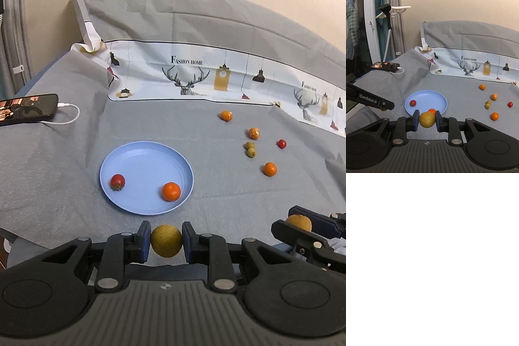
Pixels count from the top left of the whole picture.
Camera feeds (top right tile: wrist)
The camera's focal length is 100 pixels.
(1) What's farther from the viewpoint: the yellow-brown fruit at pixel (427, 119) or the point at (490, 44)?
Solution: the point at (490, 44)
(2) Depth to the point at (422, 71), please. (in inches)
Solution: 25.7 in
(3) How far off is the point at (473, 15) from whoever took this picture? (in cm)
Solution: 68.5 cm
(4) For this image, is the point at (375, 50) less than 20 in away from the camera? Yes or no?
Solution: no
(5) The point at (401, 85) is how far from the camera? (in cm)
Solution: 49.6 cm
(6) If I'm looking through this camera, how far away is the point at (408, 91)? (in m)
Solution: 0.538 m
